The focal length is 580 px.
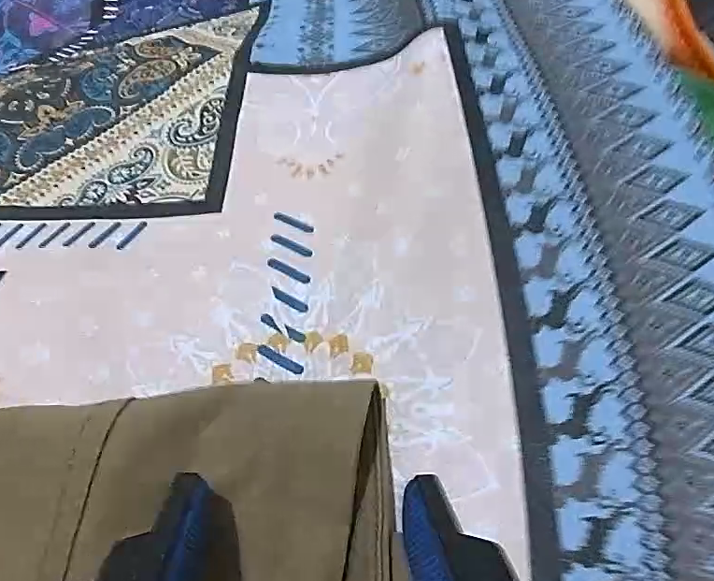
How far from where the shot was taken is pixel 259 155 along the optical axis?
0.692 ft

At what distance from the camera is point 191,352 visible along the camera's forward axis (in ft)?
0.535

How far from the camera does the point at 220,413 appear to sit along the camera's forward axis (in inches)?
4.80

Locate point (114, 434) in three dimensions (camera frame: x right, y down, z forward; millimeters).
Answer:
(-53, 31, 115)

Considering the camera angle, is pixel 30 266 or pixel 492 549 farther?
pixel 30 266

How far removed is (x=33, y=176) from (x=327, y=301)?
0.137 m

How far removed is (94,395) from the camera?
0.154 meters

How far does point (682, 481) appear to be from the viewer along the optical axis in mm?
120

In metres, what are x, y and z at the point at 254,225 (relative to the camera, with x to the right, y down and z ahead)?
(-0.034, -0.022, 0.192)

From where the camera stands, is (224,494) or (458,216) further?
(458,216)

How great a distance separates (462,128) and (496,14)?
0.078m

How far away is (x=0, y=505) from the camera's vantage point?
0.103 metres

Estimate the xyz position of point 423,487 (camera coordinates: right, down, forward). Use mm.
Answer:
(13, 38, 107)

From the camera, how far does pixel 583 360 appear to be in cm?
14.5

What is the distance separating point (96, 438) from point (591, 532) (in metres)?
0.115

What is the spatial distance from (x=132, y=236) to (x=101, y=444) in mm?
97

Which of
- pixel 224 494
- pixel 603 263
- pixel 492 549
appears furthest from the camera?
pixel 603 263

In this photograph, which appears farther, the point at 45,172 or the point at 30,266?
the point at 45,172

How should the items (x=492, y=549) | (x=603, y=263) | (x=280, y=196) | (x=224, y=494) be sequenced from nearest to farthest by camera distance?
(x=492, y=549) → (x=224, y=494) → (x=603, y=263) → (x=280, y=196)

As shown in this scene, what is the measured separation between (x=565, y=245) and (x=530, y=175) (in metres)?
0.029

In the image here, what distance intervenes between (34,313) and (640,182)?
0.202 metres

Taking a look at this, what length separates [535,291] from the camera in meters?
0.159

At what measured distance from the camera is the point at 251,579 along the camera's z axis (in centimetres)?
10.0
